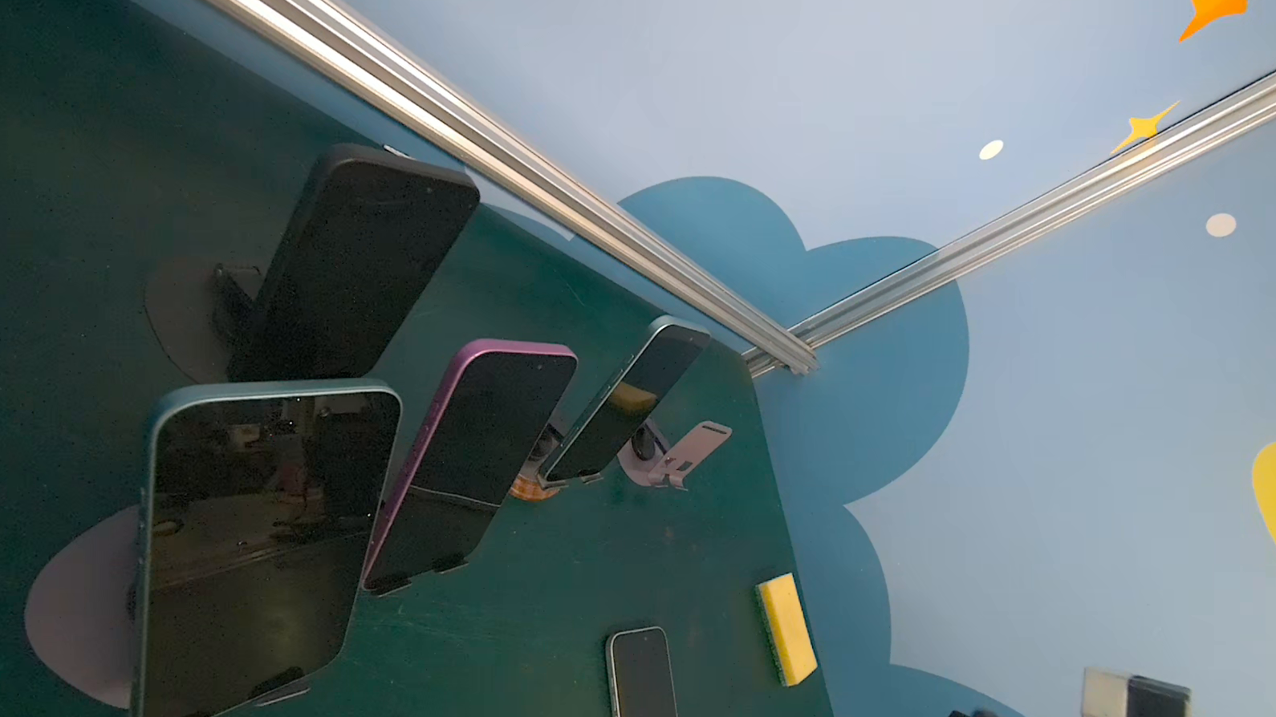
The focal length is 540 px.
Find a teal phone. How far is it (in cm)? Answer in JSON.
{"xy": [255, 555], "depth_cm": 18.7}
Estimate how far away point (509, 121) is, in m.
0.437
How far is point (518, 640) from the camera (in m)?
0.376
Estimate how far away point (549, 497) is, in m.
0.439
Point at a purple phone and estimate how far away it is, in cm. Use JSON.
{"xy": [472, 463], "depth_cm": 25.9}
